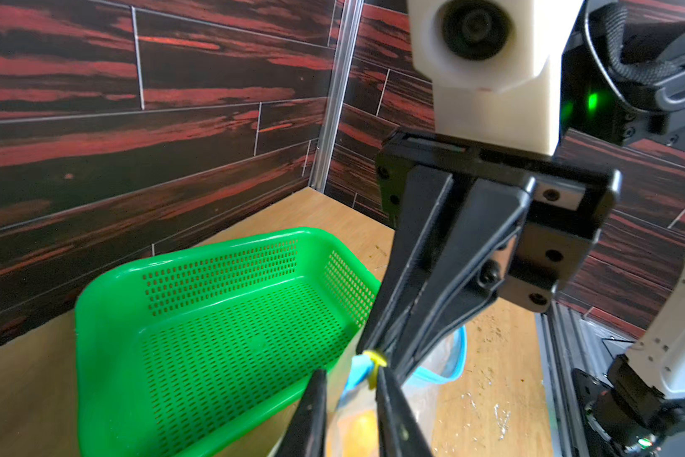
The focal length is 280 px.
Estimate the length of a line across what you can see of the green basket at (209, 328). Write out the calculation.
Real size ≈ 24.8 cm
Opposite edges: (206, 245), (242, 434)
Size in the image = √((242 − 206)² + (434 − 245)²) = 192 px
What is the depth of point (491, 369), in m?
0.513
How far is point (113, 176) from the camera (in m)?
0.387
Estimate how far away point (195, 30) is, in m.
0.401
